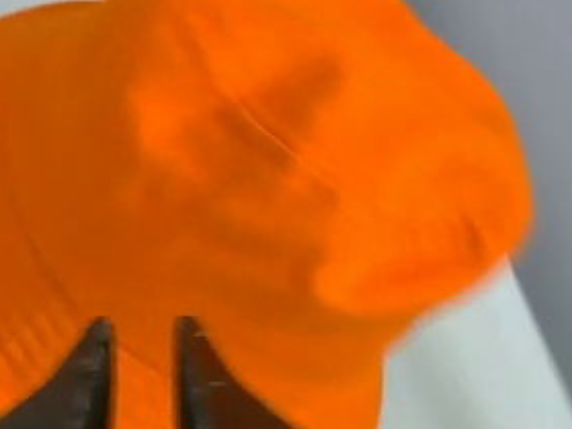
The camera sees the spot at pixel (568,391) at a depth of 864 millimetres.
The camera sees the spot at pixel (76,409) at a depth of 96 millimetres.
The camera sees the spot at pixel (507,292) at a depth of 788 millimetres.
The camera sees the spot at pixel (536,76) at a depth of 852 millimetres.
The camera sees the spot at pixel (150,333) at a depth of 238 millimetres.
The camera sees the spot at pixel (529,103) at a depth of 859 millimetres.
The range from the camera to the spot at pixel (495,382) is 718 millimetres.
